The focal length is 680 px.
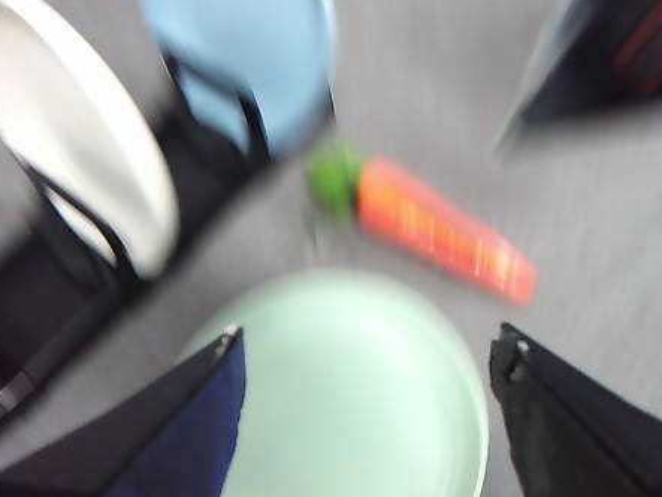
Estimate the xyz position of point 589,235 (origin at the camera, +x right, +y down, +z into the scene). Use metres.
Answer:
(0.190, -0.010, 0.489)

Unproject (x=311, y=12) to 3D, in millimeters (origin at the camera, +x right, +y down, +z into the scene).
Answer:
(-14, -170, 481)

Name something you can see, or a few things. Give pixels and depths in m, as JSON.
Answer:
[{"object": "plate", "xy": [351, 427], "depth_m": 0.439}, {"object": "carrot", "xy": [443, 229], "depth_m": 0.482}]

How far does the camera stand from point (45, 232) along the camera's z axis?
54.3 centimetres

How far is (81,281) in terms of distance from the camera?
0.523 metres

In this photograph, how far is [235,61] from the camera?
54.9cm

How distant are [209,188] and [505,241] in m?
0.238

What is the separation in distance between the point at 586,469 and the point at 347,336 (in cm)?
38.1

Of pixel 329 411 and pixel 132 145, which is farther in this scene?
pixel 329 411

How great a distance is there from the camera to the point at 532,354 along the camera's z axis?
0.374ft

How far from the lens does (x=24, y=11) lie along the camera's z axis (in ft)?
1.224

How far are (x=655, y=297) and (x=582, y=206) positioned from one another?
8.6cm

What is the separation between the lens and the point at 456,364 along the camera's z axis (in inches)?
16.89

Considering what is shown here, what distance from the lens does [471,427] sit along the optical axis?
414 mm

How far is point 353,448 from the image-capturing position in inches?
17.02

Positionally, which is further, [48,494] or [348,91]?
[348,91]

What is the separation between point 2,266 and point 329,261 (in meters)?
0.251
